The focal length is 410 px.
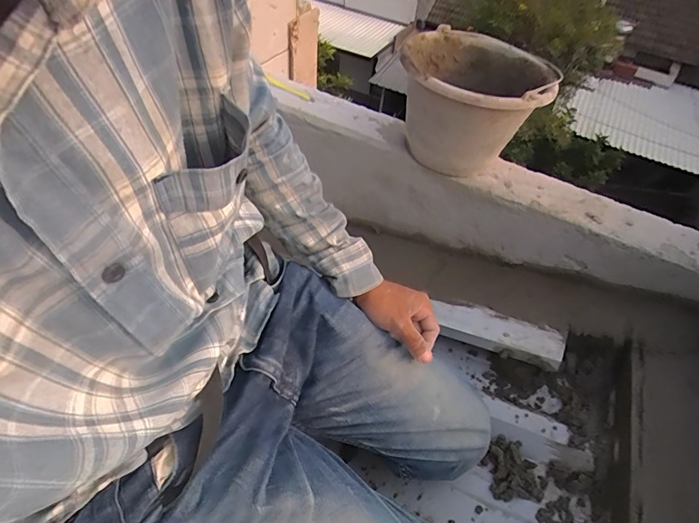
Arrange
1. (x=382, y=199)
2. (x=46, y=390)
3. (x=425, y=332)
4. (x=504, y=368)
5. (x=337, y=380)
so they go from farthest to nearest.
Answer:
(x=382, y=199) > (x=504, y=368) > (x=425, y=332) > (x=337, y=380) > (x=46, y=390)

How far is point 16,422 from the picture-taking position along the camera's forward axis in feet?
0.69

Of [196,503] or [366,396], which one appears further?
[366,396]

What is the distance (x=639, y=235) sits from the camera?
664mm

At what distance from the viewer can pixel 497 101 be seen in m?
0.56

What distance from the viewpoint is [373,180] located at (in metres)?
0.80

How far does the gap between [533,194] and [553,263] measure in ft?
0.42

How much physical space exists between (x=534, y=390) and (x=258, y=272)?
1.643 feet

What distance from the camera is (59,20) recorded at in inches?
5.85

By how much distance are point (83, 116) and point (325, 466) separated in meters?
0.38

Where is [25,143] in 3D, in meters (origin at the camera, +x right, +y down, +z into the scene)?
(-0.134, -0.049, 0.168)

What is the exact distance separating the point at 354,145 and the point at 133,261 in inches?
24.51

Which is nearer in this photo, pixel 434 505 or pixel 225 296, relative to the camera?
pixel 225 296

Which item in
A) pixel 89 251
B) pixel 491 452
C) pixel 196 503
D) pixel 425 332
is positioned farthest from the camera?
pixel 491 452

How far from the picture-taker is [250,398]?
37.4cm

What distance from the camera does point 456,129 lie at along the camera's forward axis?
2.039 feet

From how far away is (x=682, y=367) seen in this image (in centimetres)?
60.3

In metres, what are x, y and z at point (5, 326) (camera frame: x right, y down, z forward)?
(-0.157, 0.030, 0.187)

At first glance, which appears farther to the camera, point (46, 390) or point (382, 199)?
point (382, 199)

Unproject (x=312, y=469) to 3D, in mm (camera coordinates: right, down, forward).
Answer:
(-36, 207, 405)

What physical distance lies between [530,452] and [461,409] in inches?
6.44

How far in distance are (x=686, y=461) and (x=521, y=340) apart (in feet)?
0.79

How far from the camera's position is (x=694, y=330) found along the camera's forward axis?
625mm
